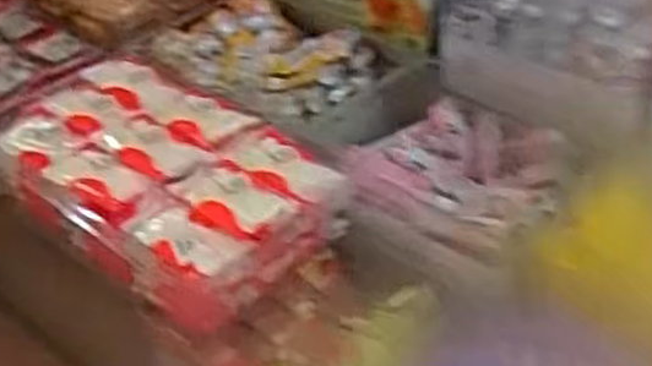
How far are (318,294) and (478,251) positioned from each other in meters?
0.18

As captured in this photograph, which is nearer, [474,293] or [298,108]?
[474,293]

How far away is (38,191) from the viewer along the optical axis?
3.255ft

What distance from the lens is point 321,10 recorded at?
1.30 m

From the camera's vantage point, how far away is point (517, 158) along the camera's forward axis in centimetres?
112.6

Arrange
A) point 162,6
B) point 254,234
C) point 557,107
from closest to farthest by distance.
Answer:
point 254,234, point 557,107, point 162,6

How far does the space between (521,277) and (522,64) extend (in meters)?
0.28

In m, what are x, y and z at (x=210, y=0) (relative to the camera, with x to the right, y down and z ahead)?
(-0.157, -0.248, 1.330)

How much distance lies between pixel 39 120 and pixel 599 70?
616 mm

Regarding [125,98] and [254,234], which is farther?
[125,98]

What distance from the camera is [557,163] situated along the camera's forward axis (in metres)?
1.07

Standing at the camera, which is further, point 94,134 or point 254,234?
point 94,134

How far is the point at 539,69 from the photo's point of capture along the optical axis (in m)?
1.14

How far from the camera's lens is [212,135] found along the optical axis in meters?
1.06

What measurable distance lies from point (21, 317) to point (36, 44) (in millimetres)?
352

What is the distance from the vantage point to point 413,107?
1.18 metres

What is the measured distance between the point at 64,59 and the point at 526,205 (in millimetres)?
568

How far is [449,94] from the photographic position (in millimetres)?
1215

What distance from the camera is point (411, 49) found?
1239mm

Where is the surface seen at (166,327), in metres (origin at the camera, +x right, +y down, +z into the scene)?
(-0.159, 0.144, 0.982)

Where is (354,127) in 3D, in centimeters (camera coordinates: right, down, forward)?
(3.5, -6.7, 118.1)

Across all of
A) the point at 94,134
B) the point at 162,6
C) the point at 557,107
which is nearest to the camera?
the point at 94,134

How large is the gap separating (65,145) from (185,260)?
0.707 feet
